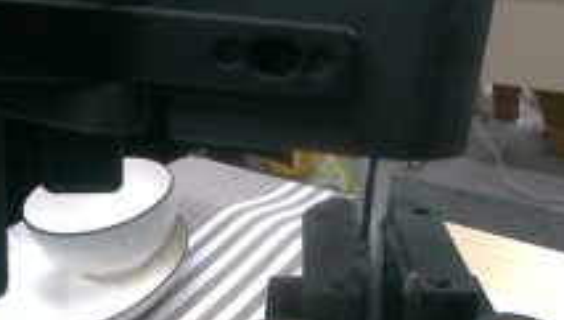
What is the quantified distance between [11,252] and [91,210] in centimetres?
7.9

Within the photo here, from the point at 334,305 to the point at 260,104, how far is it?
0.146 feet

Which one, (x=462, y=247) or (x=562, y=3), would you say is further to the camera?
(x=562, y=3)

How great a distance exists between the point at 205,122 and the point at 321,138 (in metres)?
0.012

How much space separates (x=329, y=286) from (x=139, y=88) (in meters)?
0.049

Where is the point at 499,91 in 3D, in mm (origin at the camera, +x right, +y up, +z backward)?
(832, 262, -2186)

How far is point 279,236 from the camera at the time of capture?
49.7cm

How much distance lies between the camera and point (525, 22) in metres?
1.531

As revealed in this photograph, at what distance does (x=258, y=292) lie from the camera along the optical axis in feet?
1.417

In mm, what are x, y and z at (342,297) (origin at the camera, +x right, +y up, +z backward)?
(10, -22, -91)

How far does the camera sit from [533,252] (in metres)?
0.466

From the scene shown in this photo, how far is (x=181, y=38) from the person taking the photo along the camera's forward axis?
5.6cm

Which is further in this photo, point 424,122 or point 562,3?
point 562,3

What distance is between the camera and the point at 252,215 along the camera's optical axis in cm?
53.1

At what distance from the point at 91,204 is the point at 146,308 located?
120 millimetres

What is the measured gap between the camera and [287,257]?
0.467 metres

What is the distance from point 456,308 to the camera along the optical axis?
8.4cm

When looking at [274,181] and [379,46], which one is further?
[274,181]

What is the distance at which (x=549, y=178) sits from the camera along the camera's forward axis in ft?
5.859

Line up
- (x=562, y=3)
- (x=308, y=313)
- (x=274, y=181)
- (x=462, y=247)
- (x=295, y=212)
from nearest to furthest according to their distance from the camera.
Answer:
(x=308, y=313) → (x=462, y=247) → (x=295, y=212) → (x=274, y=181) → (x=562, y=3)

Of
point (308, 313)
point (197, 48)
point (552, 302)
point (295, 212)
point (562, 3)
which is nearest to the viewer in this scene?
point (197, 48)

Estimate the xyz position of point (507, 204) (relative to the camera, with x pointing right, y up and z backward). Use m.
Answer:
(0.676, -0.135, -1.689)

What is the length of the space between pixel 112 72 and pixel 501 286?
1.421 feet
